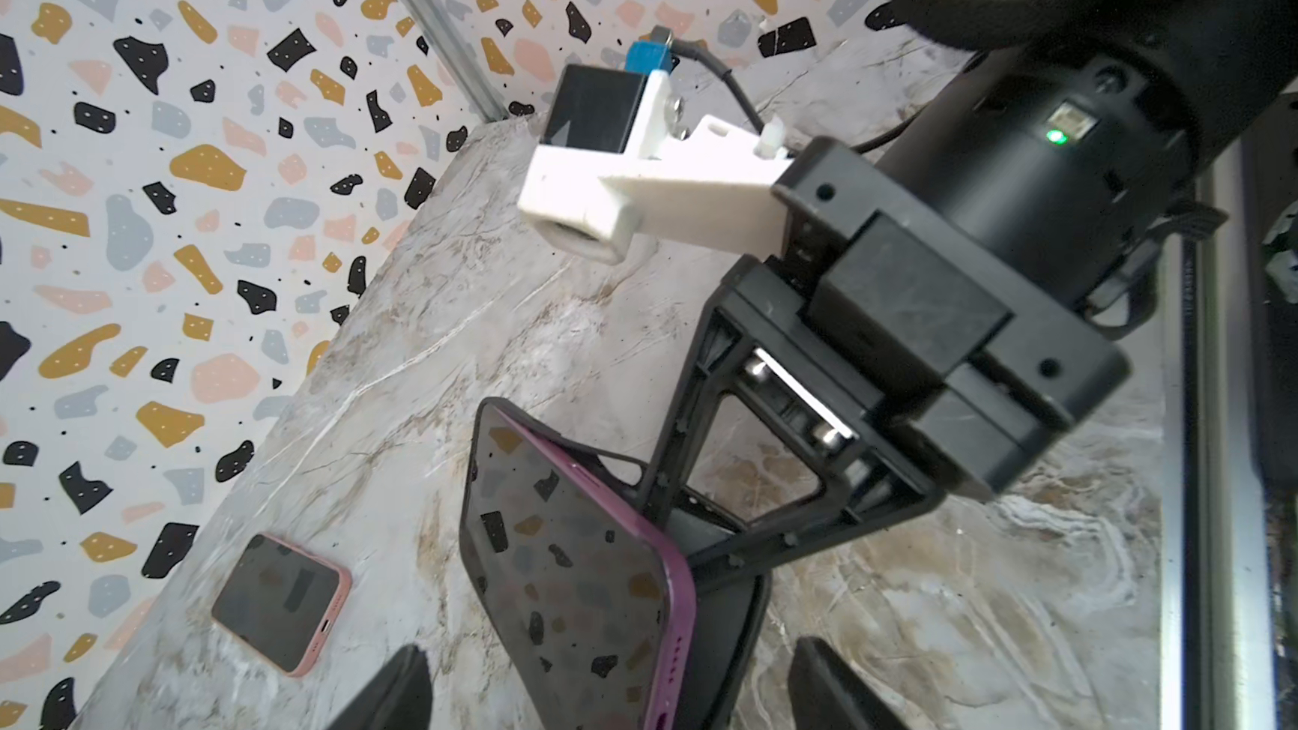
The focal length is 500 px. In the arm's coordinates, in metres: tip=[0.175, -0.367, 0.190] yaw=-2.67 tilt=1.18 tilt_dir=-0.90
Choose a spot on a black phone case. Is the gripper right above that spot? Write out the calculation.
Black phone case: pixel (731, 637)
Going straight down, the gripper lands at: (672, 708)
Gap right in the image ≈ 0.014 m
Gap up in the image ≈ 0.015 m
Image right, in the arm's axes = (cos(yaw), sin(yaw)) = (cos(-2.67), sin(-2.67)) = (-0.891, -0.454)
Image up, in the arm's axes = (-sin(yaw), cos(yaw)) = (0.454, -0.891)
Move = gap right × image right + gap up × image up = 0.014 × (-0.891, -0.454) + 0.015 × (0.454, -0.891) = (-0.006, -0.020) m
New position = tip + move = (0.175, -0.367) + (-0.006, -0.020) = (0.169, -0.387) m
Distance to move = √((-0.006)² + (-0.020)²) = 0.021 m
Lined up (within 0.02 m)? 0.021 ≥ 0.02, so no
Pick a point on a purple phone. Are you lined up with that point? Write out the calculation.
Purple phone: pixel (575, 599)
Going straight down, the gripper lands at: (672, 708)
Gap right in the image ≈ -0.024 m
Gap up in the image ≈ 0.026 m
Image right, in the arm's axes = (cos(yaw), sin(yaw)) = (cos(-2.67), sin(-2.67)) = (-0.891, -0.454)
Image up, in the arm's axes = (-sin(yaw), cos(yaw)) = (0.454, -0.891)
Move = gap right × image right + gap up × image up = -0.024 × (-0.891, -0.454) + 0.026 × (0.454, -0.891) = (0.033, -0.012) m
New position = tip + move = (0.175, -0.367) + (0.033, -0.012) = (0.208, -0.379) m
Distance to move = √(0.033² + (-0.012)²) = 0.035 m
Lined up (within 0.02 m)? 0.035 ≥ 0.02, so no
